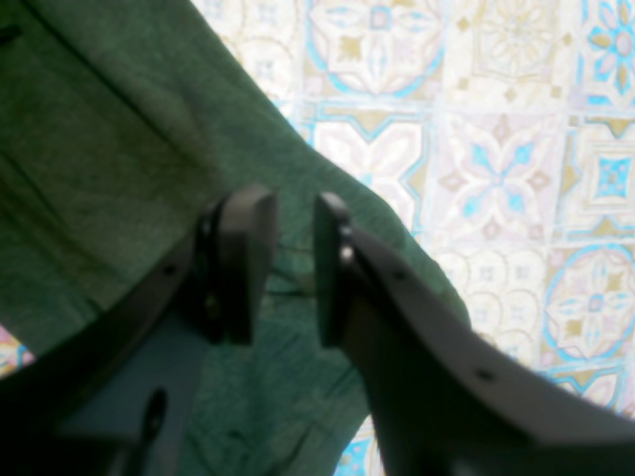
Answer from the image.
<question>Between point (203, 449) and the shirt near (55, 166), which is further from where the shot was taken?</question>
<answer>point (203, 449)</answer>
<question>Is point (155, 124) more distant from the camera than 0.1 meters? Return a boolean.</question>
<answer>true</answer>
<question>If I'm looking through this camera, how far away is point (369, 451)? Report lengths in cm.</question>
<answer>~23.6 centimeters</answer>
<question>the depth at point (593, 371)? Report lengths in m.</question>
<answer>~0.292 meters</answer>
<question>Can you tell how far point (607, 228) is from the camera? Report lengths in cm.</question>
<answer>~27.7 centimeters</answer>
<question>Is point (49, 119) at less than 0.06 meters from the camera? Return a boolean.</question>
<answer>false</answer>
